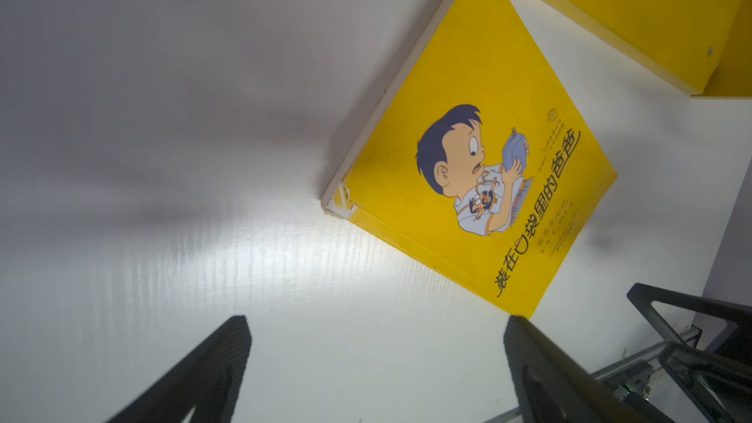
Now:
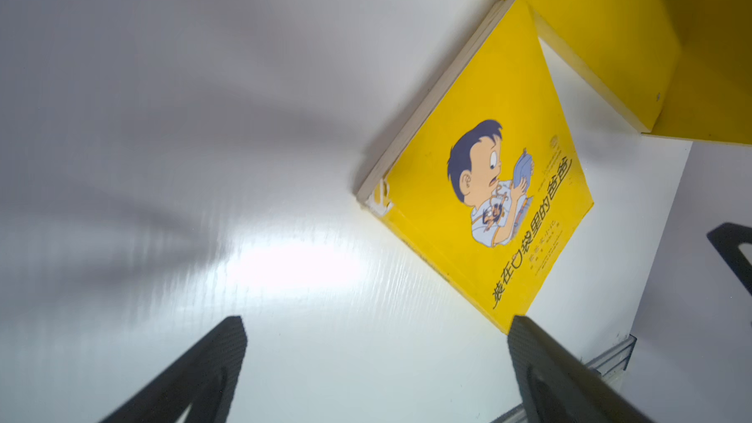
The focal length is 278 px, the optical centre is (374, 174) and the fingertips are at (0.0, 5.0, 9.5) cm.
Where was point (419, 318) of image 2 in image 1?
[412, 308]
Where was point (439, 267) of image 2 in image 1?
[424, 261]
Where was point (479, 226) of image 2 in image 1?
[467, 215]
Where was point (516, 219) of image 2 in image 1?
[513, 203]
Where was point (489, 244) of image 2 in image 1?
[483, 232]
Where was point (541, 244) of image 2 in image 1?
[552, 226]
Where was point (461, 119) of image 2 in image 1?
[424, 110]
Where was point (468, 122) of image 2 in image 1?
[435, 112]
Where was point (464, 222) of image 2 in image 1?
[447, 214]
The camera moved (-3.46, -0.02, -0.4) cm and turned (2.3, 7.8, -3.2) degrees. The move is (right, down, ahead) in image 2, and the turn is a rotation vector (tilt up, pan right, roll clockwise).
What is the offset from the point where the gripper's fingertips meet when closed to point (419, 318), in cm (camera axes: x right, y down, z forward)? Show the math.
Match in image 1: (412, 308)
Lens distortion: small
Without the rotation = (412, 308) rotated by (-2.3, -7.8, 3.2) degrees = (366, 322)
Disparity in x = 366 - 419 = -53 px
Pixels from centre = 366 - 374 = -8 px
Depth = (focal length × move right - pixels from centre × move ahead) / disparity = (278 × (-3.46) - (-8) × (-0.4)) / (-53) = (-961.88 - 3.2) / (-53) = -965.08 / (-53) = 18.2 cm
Right of the camera ≈ 2.9 cm
Down from the camera ≈ 8.9 cm
Offset = (right, down, depth) - fingertips = (2.9, 8.9, 18.2) - (0.0, 5.0, 9.5) = (2.9, 3.9, 8.7) cm
Is that point where the fingertips would close? no
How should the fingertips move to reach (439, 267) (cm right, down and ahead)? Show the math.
Match in image 1: (424, 261)
Lens distortion: small
Without the rotation = (424, 261) rotated by (-2.3, -7.8, 3.2) degrees = (381, 274)
Disparity in x = 381 - 439 = -58 px
Pixels from centre = 381 - 374 = 7 px
Depth = (focal length × move right - pixels from centre × move ahead) / disparity = (278 × (-3.46) - 7 × (-0.4)) / (-58) = (-961.88 - (-2.8)) / (-58) = -959.08 / (-58) = 16.5 cm
Right of the camera ≈ 3.9 cm
Down from the camera ≈ 5.2 cm
Offset = (right, down, depth) - fingertips = (3.9, 5.2, 16.5) - (0.0, 5.0, 9.5) = (3.9, 0.2, 7.0) cm
Is that point where the fingertips would close? no
